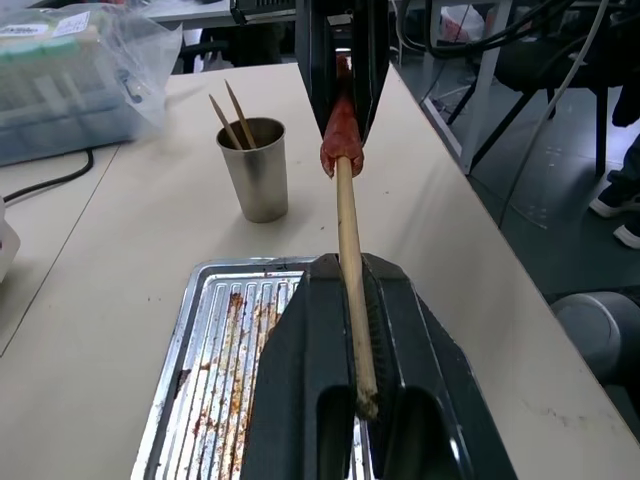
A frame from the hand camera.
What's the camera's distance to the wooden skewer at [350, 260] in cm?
8.8 centimeters
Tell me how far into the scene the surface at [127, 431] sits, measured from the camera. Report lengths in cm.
24.1 centimeters
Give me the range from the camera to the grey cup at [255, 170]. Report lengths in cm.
33.9 centimeters
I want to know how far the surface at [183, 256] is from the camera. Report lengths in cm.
36.1 centimeters
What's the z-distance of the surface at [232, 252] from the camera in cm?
35.9 centimeters
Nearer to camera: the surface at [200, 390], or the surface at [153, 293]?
the surface at [200, 390]
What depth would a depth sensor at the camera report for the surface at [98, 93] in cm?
47.8 centimeters
